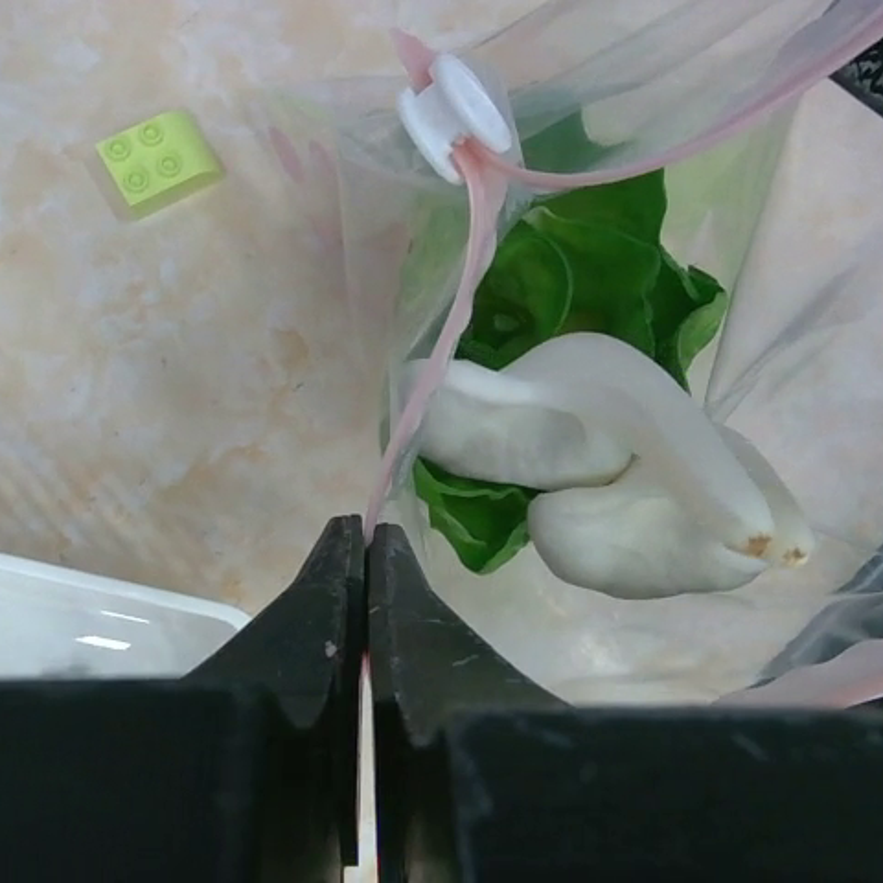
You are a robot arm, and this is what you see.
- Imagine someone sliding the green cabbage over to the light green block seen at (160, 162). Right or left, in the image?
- left
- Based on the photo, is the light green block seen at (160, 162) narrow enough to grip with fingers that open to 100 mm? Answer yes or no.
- yes
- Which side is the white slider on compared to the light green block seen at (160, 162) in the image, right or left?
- right
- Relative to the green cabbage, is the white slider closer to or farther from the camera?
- closer
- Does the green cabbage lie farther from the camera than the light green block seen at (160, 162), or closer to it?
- closer
